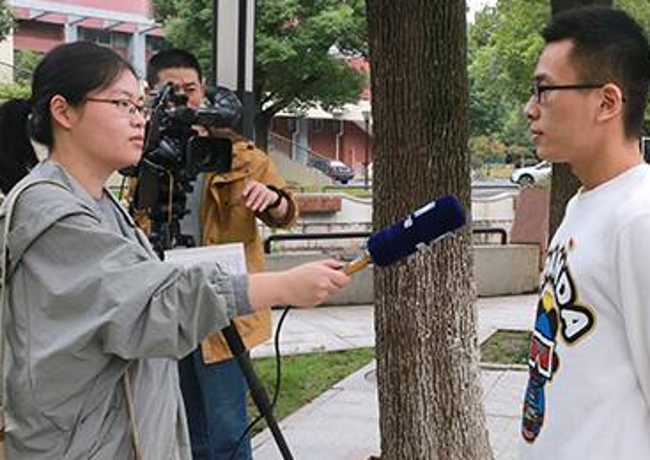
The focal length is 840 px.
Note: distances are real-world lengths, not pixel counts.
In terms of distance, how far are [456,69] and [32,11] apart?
37.2 metres

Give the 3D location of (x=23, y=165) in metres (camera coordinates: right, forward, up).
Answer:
(-0.78, 2.21, 0.17)

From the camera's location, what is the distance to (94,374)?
186cm

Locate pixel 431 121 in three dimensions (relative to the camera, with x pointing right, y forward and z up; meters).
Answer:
(0.46, 3.56, 0.47)

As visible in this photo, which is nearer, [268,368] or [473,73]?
[268,368]

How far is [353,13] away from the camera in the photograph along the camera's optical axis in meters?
30.2

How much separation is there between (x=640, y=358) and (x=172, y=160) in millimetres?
1720

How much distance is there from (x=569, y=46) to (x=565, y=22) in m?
0.07

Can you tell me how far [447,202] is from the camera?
1.86 meters

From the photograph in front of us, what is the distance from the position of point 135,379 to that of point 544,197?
35.1 ft

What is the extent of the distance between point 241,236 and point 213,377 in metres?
0.58

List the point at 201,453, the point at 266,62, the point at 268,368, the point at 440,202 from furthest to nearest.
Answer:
the point at 266,62 → the point at 268,368 → the point at 201,453 → the point at 440,202

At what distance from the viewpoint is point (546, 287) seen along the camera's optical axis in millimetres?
2014

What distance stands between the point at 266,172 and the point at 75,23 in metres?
38.1

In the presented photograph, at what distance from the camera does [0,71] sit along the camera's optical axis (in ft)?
98.4

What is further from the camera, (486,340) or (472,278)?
(486,340)

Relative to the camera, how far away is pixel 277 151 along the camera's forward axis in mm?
41979

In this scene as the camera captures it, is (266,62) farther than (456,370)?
Yes

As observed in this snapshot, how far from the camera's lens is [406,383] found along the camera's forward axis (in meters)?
3.70

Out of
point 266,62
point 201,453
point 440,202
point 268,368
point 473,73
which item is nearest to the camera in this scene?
point 440,202

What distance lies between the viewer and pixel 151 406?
2.03m

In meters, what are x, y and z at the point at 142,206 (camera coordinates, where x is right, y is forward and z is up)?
(-0.62, 2.90, 0.08)

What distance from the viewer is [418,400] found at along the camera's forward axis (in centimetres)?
371
